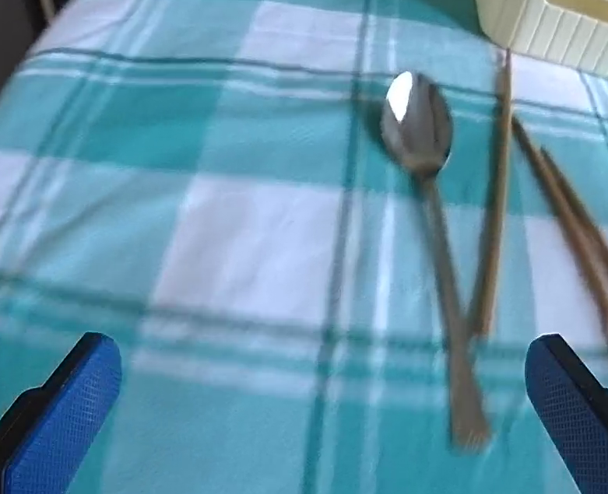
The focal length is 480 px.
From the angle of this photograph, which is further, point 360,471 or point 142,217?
point 142,217

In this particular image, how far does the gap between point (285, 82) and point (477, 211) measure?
0.462 feet

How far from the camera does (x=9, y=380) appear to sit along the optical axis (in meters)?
0.180

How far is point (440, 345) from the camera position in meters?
0.202

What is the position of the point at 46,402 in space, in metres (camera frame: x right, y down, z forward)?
(-0.051, 0.032, 0.083)

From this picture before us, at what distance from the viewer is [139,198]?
236 mm

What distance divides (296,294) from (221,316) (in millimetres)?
34

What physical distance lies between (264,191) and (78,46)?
0.196 metres

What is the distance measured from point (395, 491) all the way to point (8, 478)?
0.145m

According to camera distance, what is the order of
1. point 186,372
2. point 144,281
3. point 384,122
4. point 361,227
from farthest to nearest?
point 384,122, point 361,227, point 144,281, point 186,372

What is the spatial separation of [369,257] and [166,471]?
0.131 meters

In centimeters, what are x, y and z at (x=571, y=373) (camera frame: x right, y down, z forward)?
(5.6, 2.8, 8.8)

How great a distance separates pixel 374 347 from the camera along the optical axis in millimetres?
201

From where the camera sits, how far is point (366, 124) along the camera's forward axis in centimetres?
27.0

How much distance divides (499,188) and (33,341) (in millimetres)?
249

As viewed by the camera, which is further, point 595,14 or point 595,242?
point 595,14

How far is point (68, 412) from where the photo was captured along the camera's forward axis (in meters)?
0.088

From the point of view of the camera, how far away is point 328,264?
0.728 ft

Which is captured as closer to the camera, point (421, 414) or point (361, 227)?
point (421, 414)

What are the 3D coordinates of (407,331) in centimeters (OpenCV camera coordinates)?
(4.5, 3.8, 20.5)

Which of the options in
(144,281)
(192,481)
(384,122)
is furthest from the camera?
(384,122)

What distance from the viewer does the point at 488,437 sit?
17.9cm

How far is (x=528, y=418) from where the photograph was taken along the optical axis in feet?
0.602
